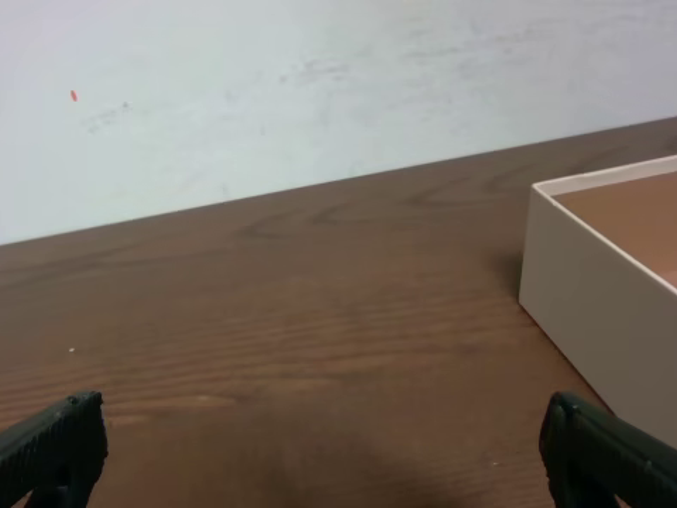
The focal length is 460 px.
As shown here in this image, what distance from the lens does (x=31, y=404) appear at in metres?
0.333

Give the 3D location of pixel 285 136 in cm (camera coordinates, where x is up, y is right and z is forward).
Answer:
(14.6, -6.6, 56.7)

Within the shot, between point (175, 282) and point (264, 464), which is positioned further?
point (175, 282)

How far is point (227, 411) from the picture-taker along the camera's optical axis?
30.8 cm

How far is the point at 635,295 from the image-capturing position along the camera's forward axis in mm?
236

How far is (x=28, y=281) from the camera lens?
49.1cm

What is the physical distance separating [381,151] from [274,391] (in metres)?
0.375

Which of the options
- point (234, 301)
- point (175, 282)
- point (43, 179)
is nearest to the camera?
point (234, 301)

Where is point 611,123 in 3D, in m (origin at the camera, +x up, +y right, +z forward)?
(0.177, 0.369, 0.634)

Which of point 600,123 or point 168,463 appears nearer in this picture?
point 168,463

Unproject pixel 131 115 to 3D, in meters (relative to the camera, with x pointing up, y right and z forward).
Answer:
(0.163, -0.242, 0.523)

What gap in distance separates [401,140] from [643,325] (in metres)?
0.410

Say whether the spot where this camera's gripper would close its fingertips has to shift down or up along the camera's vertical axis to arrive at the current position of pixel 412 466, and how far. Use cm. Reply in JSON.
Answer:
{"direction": "down", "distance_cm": 8.6}

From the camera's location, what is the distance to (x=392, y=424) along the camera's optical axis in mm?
286

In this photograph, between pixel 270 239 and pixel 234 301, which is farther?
pixel 270 239

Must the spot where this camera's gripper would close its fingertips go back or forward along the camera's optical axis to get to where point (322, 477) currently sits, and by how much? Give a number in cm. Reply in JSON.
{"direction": "forward", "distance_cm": 16.5}

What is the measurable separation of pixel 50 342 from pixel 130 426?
0.152 m

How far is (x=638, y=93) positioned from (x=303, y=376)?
1.942ft

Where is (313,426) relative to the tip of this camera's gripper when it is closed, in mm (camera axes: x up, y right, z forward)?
(-76, -10, 195)

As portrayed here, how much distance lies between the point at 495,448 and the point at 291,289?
0.217 m

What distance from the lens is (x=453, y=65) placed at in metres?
0.557

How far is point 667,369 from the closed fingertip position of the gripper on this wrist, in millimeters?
210

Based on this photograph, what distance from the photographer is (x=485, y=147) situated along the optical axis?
62.0cm

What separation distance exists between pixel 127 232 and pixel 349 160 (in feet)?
0.974

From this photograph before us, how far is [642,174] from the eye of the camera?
1.051 feet

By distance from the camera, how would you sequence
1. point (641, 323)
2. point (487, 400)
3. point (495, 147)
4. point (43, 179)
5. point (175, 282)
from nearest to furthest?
point (641, 323) → point (487, 400) → point (175, 282) → point (43, 179) → point (495, 147)

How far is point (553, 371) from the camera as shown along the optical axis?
306 millimetres
